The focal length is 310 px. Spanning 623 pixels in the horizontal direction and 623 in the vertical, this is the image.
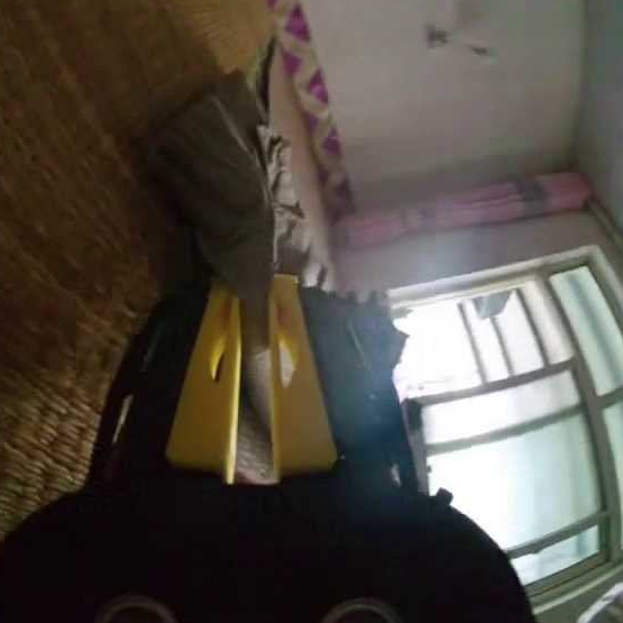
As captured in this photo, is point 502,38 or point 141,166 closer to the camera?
point 141,166

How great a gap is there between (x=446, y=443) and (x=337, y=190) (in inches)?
72.86

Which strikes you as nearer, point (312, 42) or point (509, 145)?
point (312, 42)

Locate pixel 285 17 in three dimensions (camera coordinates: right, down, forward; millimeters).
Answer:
(-72, -1487, 1168)

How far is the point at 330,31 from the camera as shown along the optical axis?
4.193ft

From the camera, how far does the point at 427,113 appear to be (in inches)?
69.47

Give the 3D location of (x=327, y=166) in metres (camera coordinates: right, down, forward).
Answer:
(0.130, -0.981, 2.026)

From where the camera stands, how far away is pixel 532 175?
87.41 inches

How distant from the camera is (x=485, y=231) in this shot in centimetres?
221.9

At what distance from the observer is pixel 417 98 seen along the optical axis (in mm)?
1665

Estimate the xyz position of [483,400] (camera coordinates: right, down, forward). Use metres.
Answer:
(1.104, 0.579, 1.863)

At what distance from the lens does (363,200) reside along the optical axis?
2347 mm

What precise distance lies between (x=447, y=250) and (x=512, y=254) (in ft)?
1.74

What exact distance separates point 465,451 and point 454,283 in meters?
1.12

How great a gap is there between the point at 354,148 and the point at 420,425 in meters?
1.81

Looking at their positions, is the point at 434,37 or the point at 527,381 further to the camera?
the point at 527,381

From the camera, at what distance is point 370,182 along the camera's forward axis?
2.21 metres

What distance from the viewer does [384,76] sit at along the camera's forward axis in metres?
1.54

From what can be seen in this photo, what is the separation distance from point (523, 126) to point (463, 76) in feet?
2.30

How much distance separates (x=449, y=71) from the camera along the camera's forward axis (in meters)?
1.50

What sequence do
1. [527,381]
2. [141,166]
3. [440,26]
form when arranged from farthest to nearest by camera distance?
[527,381]
[440,26]
[141,166]

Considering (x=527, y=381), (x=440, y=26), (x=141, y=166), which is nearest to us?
(x=141, y=166)

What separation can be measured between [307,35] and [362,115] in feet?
2.03
